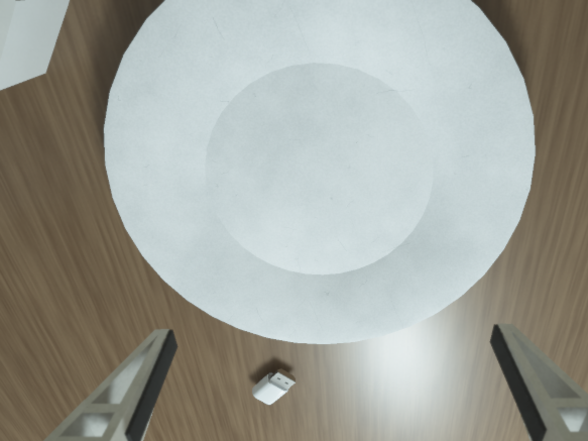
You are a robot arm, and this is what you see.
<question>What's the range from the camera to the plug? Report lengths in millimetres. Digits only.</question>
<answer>275</answer>
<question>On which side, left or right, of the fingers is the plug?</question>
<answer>left</answer>
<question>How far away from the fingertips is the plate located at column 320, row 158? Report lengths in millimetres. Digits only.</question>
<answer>107</answer>
